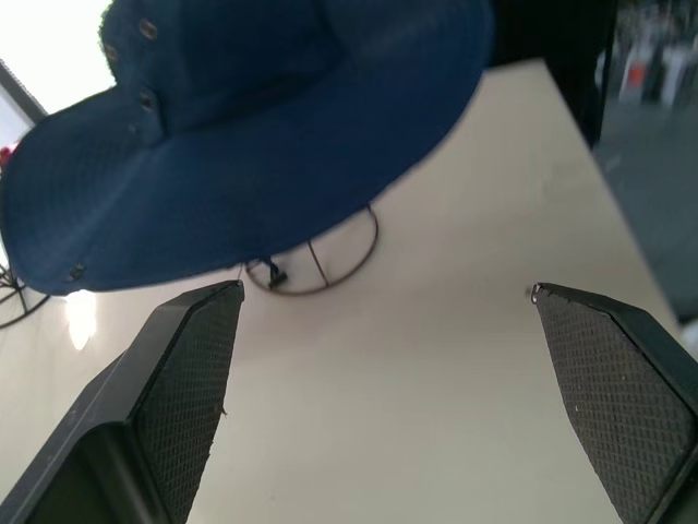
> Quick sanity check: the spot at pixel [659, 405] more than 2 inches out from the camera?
Yes.
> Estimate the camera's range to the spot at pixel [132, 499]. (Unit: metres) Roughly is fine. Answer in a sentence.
Measured from the camera, the spot at pixel [132, 499] is 0.06 metres away.
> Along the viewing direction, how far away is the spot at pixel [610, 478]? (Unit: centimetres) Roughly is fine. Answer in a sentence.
The spot at pixel [610, 478] appears at a camera distance of 7 centimetres.
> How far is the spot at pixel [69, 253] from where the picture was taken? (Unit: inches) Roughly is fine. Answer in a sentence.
The distance between the lens and the spot at pixel [69, 253] is 7 inches.
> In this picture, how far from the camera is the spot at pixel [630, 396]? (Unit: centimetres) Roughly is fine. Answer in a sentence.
Seen from the camera, the spot at pixel [630, 396] lies at a depth of 7 centimetres.
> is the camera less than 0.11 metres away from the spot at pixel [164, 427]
Yes.
